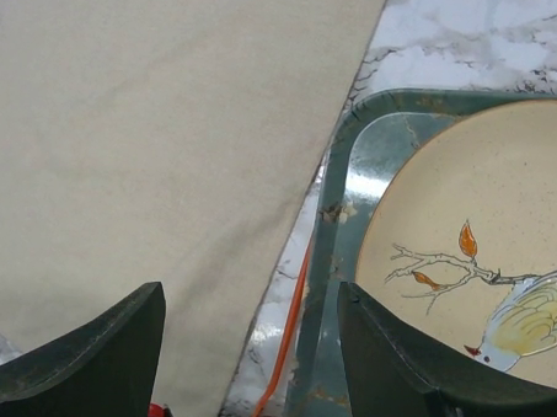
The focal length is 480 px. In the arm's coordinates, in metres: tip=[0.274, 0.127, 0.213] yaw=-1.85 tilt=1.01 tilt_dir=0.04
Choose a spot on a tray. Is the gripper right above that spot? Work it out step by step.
Tray: pixel (379, 134)
Spot straight below the gripper: (383, 274)
Gap right in the image ≈ -0.004 m
Gap up in the image ≈ 0.094 m
Image right, in the arm's axes = (cos(yaw), sin(yaw)) = (cos(-1.85), sin(-1.85)) = (-0.276, -0.961)
Image up, in the arm's axes = (-sin(yaw), cos(yaw)) = (0.961, -0.276)
Move = gap right × image right + gap up × image up = -0.004 × (-0.276, -0.961) + 0.094 × (0.961, -0.276) = (0.091, -0.022) m
Goal = tip + move = (0.274, 0.127) + (0.091, -0.022) = (0.365, 0.105) m
Length of the move = √(0.091² + (-0.022)²) = 0.094 m
Lined up (within 0.02 m)? 0.094 ≥ 0.02, so no
